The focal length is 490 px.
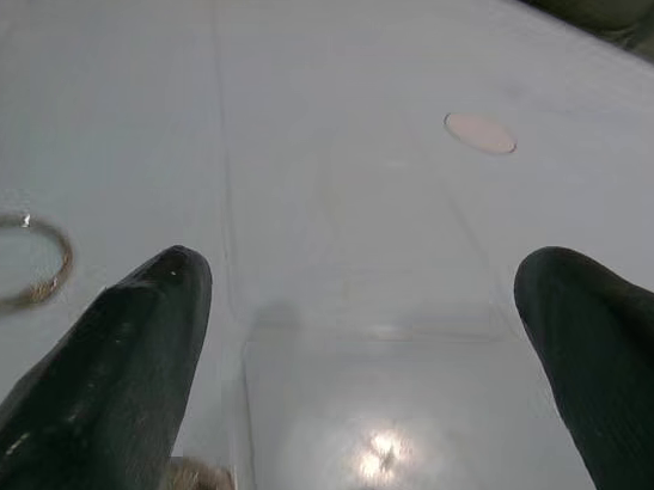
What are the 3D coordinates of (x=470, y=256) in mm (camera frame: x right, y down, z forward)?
(63, 5, 212)

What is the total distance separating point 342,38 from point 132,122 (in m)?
0.200

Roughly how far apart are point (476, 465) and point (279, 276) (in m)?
0.090

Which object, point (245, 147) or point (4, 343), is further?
point (245, 147)

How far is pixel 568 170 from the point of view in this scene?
0.965 ft

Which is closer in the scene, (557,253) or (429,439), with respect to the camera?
(557,253)

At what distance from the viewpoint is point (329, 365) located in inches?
6.17

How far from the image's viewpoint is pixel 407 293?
187 mm

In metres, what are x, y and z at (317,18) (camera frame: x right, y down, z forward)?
(-0.008, -0.182, 0.384)

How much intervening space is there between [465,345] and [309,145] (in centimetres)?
12.8

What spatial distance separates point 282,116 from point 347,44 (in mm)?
133

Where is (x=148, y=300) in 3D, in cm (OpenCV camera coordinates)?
(-2.7, 0.8, 7.3)

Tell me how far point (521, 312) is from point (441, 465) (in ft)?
0.206

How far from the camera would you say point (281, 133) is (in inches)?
9.75

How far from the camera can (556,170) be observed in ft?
0.952

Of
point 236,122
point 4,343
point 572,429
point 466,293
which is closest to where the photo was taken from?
point 572,429

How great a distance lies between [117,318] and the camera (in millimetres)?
68

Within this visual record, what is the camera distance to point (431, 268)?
20.0cm

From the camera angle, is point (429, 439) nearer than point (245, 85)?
Yes

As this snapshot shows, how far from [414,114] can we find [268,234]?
15.4 cm

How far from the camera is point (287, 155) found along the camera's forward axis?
9.21 inches

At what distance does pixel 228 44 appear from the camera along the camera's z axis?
309 millimetres

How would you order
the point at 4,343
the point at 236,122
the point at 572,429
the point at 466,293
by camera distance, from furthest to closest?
the point at 236,122 > the point at 466,293 > the point at 4,343 > the point at 572,429
